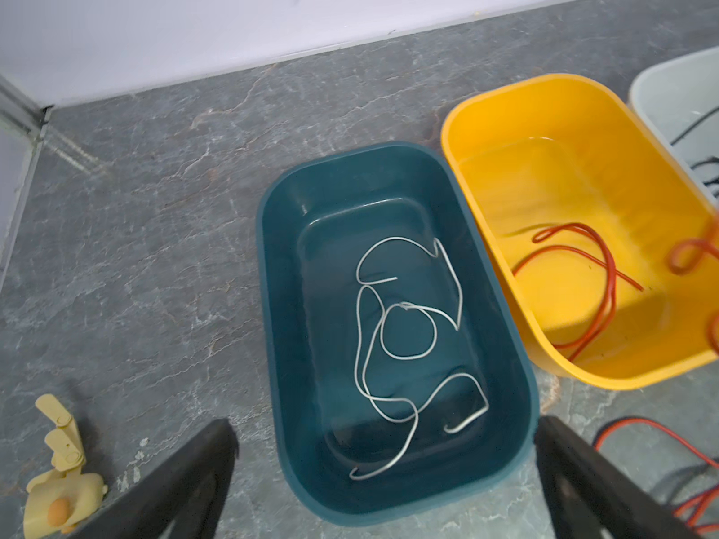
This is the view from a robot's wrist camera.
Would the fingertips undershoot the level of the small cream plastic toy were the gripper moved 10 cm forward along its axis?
No.

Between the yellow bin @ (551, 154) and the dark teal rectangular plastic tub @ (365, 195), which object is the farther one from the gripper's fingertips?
yellow bin

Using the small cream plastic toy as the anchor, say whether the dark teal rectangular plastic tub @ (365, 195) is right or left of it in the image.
right

